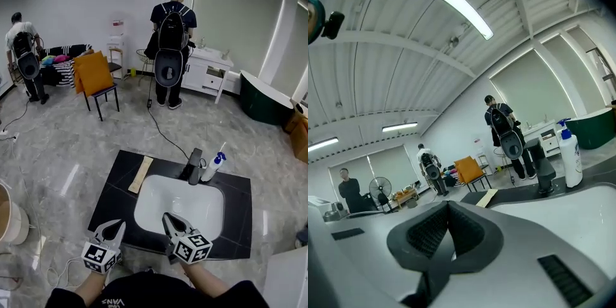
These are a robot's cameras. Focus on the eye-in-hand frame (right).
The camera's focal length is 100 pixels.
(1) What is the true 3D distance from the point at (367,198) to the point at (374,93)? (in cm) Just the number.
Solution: 312.3
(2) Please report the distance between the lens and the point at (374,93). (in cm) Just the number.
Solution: 131.0
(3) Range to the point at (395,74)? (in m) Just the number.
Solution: 1.264
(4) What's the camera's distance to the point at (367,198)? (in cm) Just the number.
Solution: 205.0
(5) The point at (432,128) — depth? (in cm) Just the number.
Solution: 403.0
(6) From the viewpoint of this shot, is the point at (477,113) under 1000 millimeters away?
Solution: no
